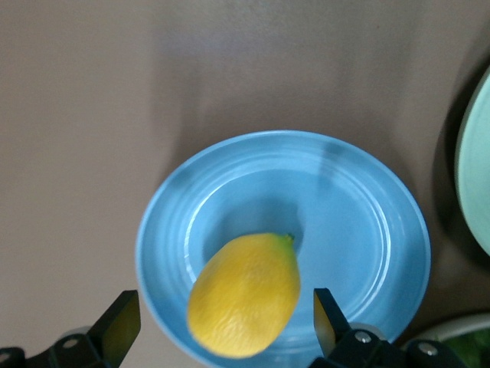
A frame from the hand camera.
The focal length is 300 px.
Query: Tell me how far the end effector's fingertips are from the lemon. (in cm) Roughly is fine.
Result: I estimate 1 centimeter.
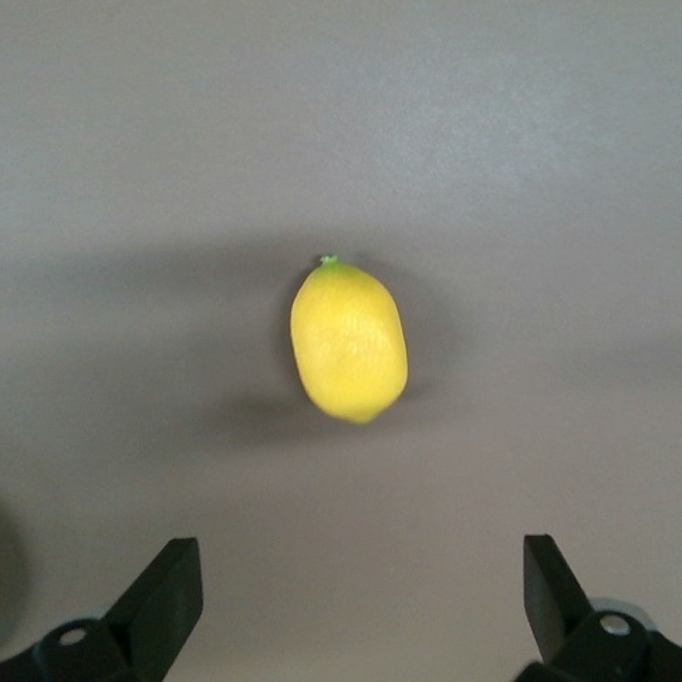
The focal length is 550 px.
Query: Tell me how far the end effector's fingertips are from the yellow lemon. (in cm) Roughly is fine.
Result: I estimate 13 centimeters.
